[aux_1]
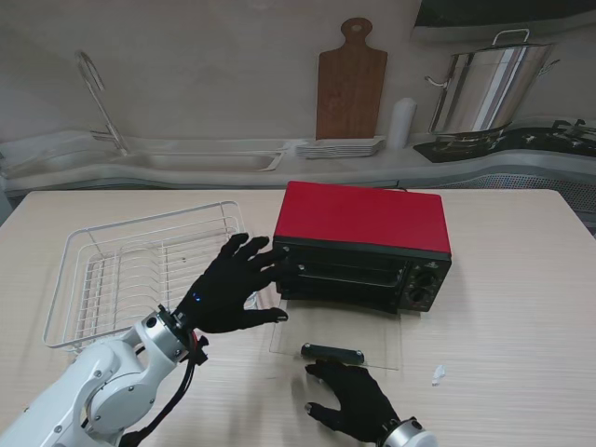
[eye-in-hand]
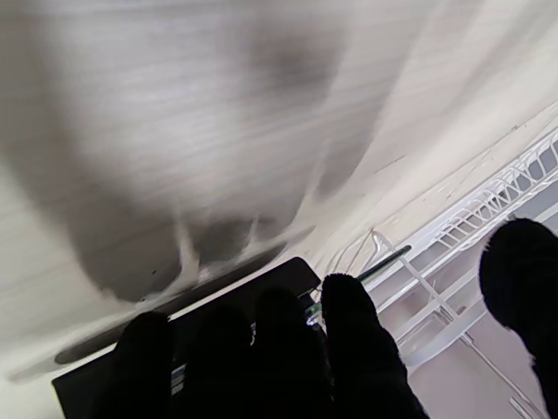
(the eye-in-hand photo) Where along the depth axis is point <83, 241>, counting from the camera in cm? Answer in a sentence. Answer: It's 11.1 centimetres away.
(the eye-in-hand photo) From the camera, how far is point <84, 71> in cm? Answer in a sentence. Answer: I'd estimate 6.9 centimetres.
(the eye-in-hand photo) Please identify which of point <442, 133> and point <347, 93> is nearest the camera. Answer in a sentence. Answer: Point <347, 93> sits closer.
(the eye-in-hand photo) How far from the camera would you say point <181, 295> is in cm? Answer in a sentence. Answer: The depth is 19.1 centimetres.
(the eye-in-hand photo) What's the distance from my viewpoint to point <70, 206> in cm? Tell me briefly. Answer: About 9.6 centimetres from the camera.
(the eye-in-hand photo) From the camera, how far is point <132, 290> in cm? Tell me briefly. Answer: Depth: 15.4 centimetres.
